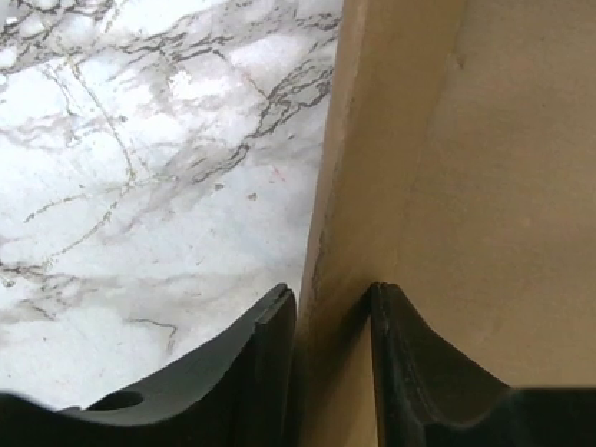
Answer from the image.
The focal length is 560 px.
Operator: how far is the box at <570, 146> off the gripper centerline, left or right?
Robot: Around 2.6 inches right.
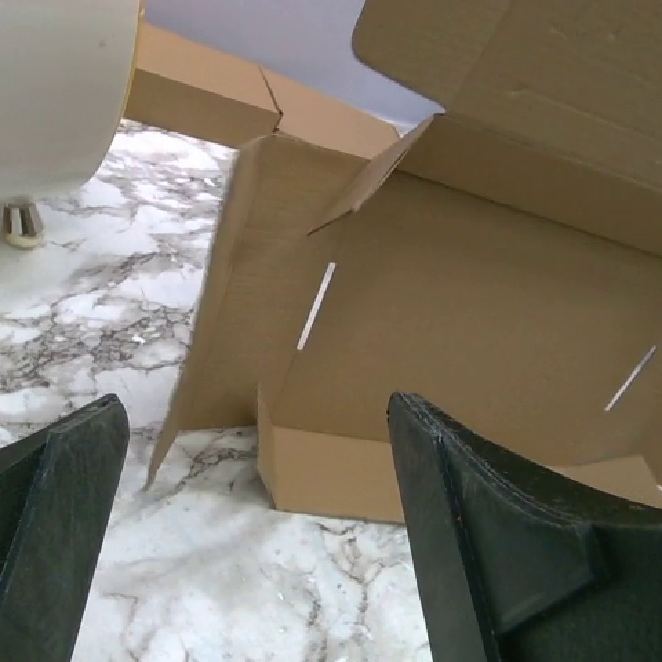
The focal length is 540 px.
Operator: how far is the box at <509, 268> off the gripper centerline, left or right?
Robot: Around 5.7 inches right.
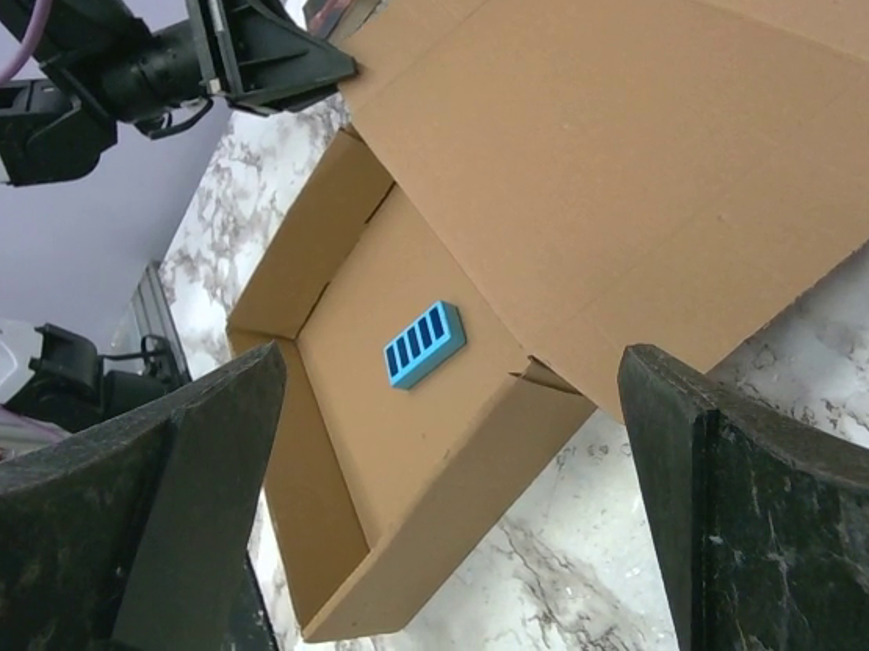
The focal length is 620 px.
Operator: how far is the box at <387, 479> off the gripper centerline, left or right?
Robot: Around 1.9 inches left.
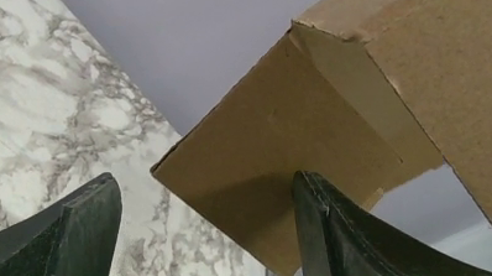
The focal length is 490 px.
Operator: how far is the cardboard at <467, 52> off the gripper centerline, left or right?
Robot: Around 2.1 inches right.
